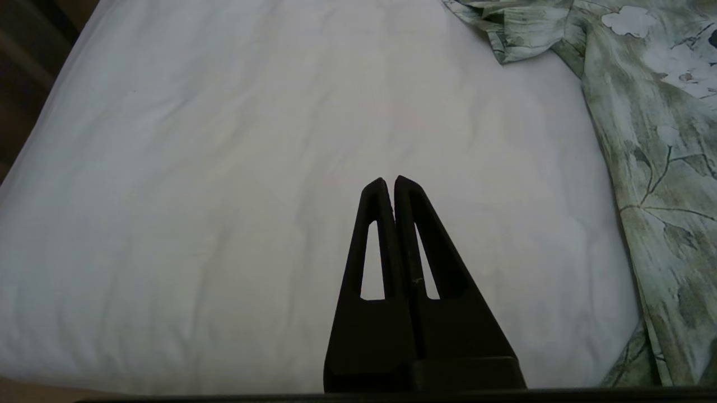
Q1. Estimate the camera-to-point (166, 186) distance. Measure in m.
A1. 0.311

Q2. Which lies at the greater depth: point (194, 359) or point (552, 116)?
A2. point (552, 116)

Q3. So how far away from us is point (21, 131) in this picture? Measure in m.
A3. 1.224

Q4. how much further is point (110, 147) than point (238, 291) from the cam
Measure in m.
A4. 0.071

